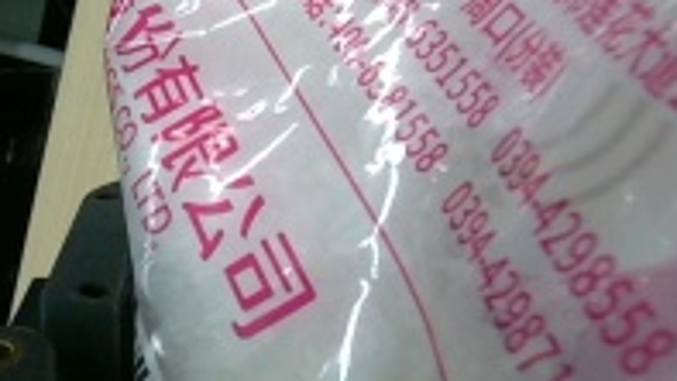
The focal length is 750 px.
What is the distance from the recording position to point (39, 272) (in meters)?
0.489

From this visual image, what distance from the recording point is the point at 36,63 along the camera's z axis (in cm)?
157.5

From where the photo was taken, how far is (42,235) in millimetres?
495

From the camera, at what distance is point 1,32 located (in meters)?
1.512

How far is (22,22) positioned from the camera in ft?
5.114

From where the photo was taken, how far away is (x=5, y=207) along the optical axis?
159.0 cm

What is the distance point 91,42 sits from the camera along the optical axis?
483 mm

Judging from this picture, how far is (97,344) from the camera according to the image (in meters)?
0.078

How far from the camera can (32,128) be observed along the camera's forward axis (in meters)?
1.598
